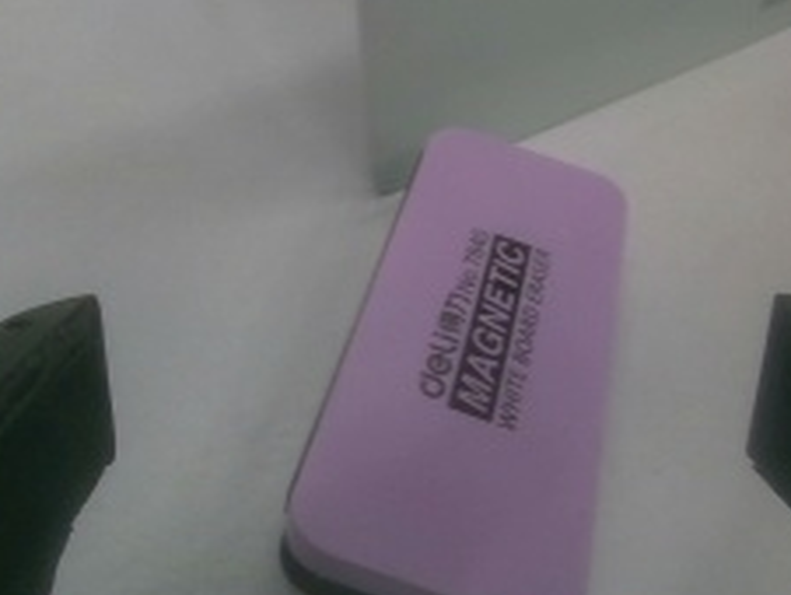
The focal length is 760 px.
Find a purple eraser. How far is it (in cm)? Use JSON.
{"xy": [442, 488], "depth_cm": 13.2}
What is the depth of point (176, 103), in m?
0.220
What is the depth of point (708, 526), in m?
0.164
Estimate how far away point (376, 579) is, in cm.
12.4
